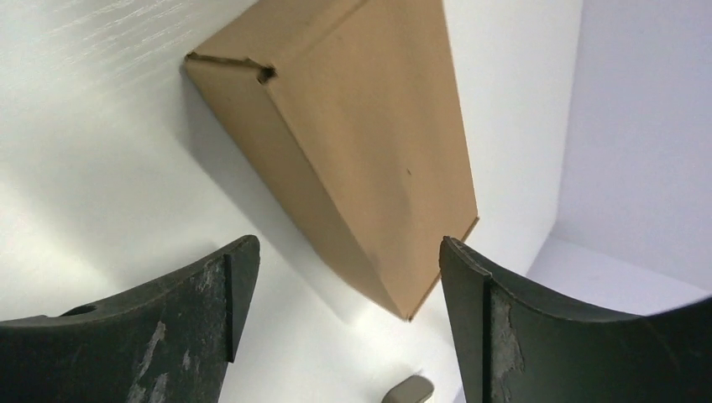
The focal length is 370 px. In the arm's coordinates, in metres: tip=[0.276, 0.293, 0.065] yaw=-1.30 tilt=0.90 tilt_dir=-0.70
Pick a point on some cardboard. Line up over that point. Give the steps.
Cardboard: pixel (322, 75)
Going straight down, the gripper lands at: (295, 218)
Offset right in the image: about -0.012 m (measured parallel to the ground, though from here the point appears right of the landing spot)
Offset up in the image: about 0.067 m
Image right, in the arm's axes = (cos(yaw), sin(yaw)) = (cos(-1.30), sin(-1.30)) = (0.267, -0.964)
Image up, in the arm's axes = (-sin(yaw), cos(yaw)) = (0.964, 0.267)
Move = offset right * image right + offset up * image up = -0.012 * (0.267, -0.964) + 0.067 * (0.964, 0.267) = (0.061, 0.029) m
Goal = tip + move = (0.276, 0.293) + (0.061, 0.029) = (0.337, 0.322) m
Distance to move = sqrt(0.061^2 + 0.029^2) = 0.068 m
Lined up before the move (within 0.02 m)? 0.068 >= 0.02, so no
